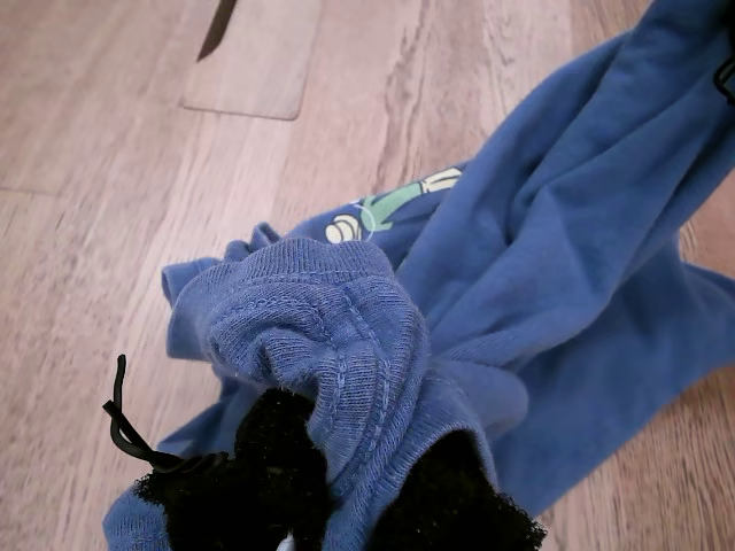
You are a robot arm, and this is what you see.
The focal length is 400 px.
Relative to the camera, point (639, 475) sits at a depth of 0.19 m.
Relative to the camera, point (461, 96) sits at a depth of 0.27 m.
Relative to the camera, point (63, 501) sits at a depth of 0.18 m.
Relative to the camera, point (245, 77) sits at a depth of 0.27 m.
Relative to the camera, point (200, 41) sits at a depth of 0.29 m.
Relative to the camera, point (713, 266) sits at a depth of 0.24 m.
